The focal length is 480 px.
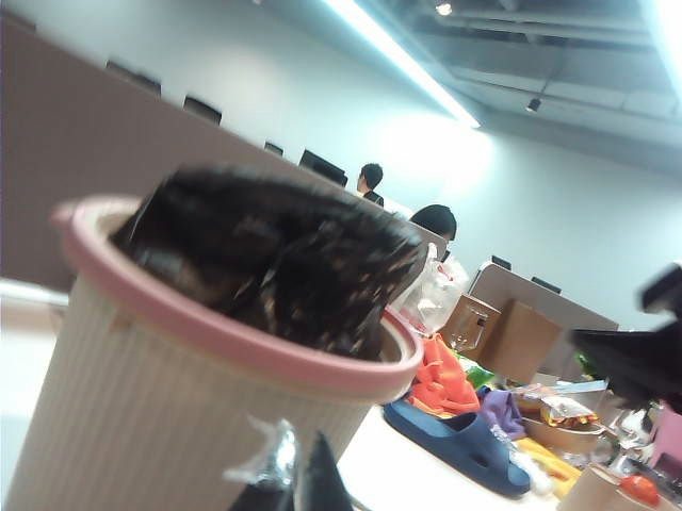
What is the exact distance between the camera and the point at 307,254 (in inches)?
11.65

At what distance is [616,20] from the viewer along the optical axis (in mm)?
3551

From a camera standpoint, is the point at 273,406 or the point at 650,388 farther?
the point at 650,388

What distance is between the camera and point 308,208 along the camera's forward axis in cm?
33.4

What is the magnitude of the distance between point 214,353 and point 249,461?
74 millimetres

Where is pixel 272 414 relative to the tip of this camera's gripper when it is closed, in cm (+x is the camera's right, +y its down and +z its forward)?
(-3.2, 4.7, 16.5)

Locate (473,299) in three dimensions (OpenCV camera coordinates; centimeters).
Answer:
(32.4, 11.3, 126.9)

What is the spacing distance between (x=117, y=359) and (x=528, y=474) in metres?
0.838

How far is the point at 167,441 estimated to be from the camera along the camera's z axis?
0.261m

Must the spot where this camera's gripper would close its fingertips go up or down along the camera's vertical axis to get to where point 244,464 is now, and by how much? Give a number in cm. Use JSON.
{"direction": "down", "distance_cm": 7.7}

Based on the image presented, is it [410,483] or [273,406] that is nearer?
[273,406]

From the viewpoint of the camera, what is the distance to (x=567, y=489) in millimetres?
928

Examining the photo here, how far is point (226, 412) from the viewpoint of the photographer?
25.5 cm

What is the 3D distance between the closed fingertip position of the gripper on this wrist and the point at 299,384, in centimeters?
15.3

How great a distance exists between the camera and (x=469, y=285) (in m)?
1.391

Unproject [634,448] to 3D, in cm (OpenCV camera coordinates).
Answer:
(72.0, 48.7, 122.9)

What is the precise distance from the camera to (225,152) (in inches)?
30.90

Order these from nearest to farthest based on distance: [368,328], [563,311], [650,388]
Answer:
[368,328], [650,388], [563,311]

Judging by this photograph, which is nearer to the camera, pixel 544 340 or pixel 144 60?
pixel 544 340

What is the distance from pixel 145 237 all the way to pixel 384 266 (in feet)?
0.489

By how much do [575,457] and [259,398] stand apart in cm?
100.4

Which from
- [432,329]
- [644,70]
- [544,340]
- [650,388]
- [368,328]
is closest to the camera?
[368,328]

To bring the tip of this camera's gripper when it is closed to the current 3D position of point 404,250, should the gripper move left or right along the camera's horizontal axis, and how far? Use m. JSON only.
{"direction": "right", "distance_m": 0.046}

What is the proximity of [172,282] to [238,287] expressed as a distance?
1.49 inches

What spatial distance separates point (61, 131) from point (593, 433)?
1.099m

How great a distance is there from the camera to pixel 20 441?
46.1 cm

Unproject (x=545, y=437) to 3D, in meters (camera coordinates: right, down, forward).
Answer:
(0.424, 0.393, 1.058)
